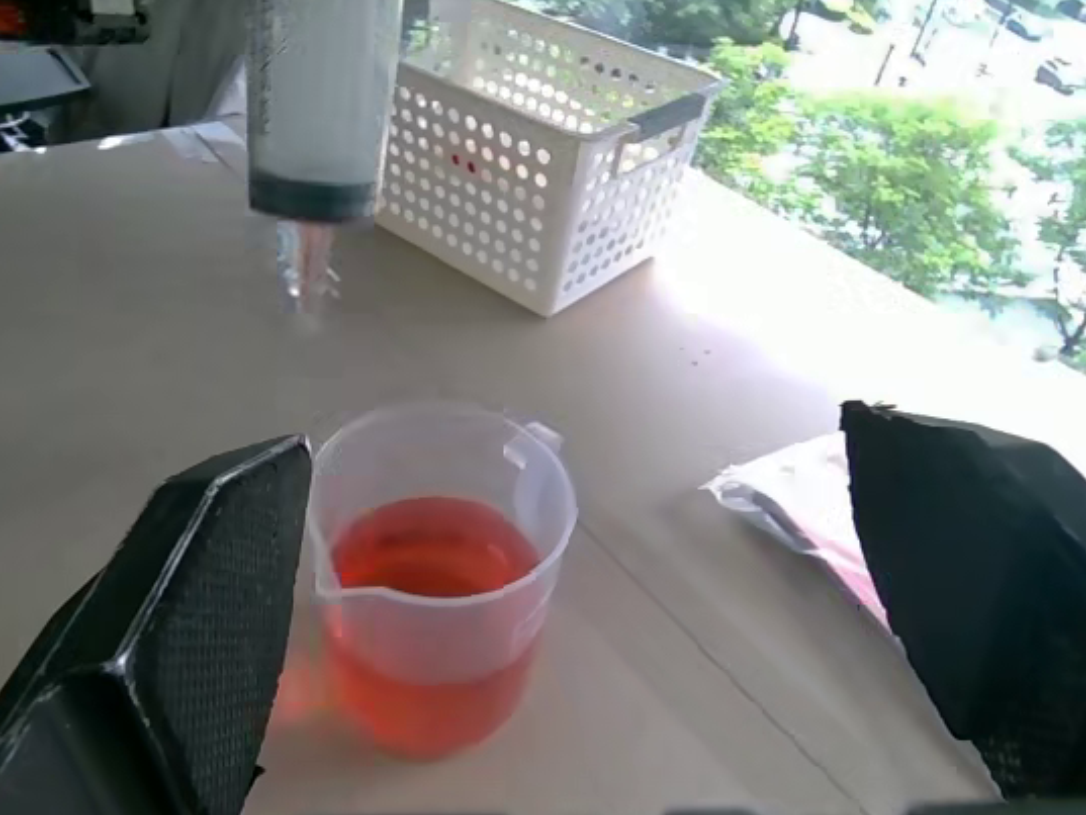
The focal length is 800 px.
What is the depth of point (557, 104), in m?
0.598
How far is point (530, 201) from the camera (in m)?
0.486
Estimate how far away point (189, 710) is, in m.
0.067
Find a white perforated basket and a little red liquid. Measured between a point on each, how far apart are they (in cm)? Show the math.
White perforated basket: pixel (540, 142), depth ≈ 45.4 cm
Little red liquid: pixel (425, 547), depth ≈ 33.2 cm
Difference in the image plane ≈ 22.0 cm
Depth difference = 45.4 − 33.2 = 12.2 cm
Straight-line distance = √(difference in the image plane² + depth difference²) = √(22.0² + 12.2²) = 25.2 cm
